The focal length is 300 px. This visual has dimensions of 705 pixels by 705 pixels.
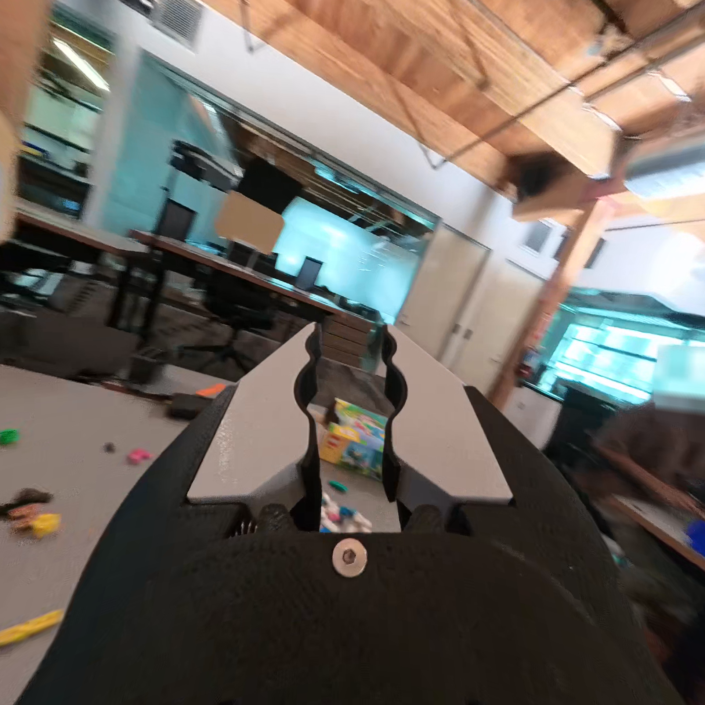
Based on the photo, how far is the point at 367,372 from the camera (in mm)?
4614

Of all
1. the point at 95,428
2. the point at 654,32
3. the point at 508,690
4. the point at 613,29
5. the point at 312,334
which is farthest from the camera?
the point at 613,29

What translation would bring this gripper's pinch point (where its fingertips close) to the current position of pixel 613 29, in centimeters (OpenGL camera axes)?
(185.9, 229.0, -195.7)

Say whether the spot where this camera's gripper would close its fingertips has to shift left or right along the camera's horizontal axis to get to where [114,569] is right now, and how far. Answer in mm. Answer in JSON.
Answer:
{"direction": "left", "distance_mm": 42}

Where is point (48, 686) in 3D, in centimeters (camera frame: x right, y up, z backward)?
(-4.2, -4.6, -4.1)

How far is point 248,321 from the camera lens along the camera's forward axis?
2285 millimetres

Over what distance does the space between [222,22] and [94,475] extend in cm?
448.2

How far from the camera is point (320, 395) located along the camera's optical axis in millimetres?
2864

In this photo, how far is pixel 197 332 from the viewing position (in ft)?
10.313

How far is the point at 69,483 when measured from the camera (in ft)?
1.080

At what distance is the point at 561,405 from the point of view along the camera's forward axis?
1.901 meters

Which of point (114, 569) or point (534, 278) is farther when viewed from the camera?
point (534, 278)

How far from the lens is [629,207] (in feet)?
12.670

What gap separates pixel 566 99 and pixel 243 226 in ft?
10.536

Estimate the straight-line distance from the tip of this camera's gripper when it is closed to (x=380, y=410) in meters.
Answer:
3.103

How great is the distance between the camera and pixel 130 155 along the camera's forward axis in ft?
10.615

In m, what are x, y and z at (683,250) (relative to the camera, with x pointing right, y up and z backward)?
(3.996, 1.231, -3.574)

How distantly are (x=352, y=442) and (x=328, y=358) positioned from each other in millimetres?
3771

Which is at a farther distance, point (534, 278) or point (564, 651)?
point (534, 278)

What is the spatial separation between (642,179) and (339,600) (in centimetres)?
334.8

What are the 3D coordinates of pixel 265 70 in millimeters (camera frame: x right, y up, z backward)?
(-934, 3036, -3182)

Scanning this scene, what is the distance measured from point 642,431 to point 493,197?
3762 mm

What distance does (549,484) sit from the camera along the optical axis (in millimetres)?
65

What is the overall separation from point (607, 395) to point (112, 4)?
7.588 meters

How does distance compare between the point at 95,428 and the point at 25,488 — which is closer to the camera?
the point at 25,488

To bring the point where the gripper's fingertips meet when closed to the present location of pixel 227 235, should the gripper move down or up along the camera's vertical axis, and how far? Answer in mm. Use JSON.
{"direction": "up", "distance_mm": 608}

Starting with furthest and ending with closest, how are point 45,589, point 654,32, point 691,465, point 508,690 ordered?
point 654,32 > point 691,465 > point 45,589 > point 508,690
